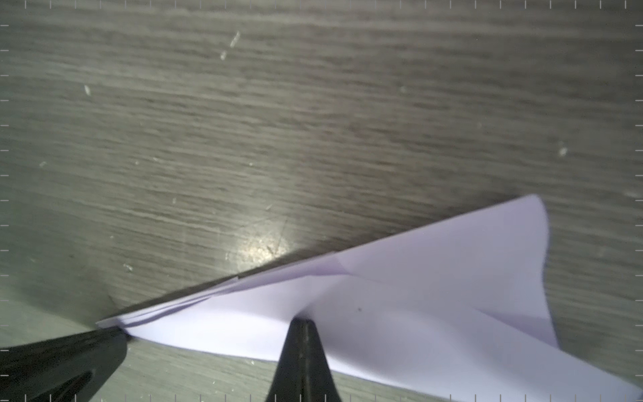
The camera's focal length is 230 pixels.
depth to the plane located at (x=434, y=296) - 3.1 inches
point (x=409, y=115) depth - 2.5 inches
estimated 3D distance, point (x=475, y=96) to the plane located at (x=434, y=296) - 2.3 inches
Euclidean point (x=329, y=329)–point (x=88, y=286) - 4.9 inches
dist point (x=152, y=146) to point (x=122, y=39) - 1.3 inches
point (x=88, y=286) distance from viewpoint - 4.5 inches
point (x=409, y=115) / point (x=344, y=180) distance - 1.0 inches
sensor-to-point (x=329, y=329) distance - 3.6 inches
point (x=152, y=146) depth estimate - 3.3 inches
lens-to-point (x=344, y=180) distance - 2.9 inches
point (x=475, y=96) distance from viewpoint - 2.4 inches
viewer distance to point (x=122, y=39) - 2.9 inches
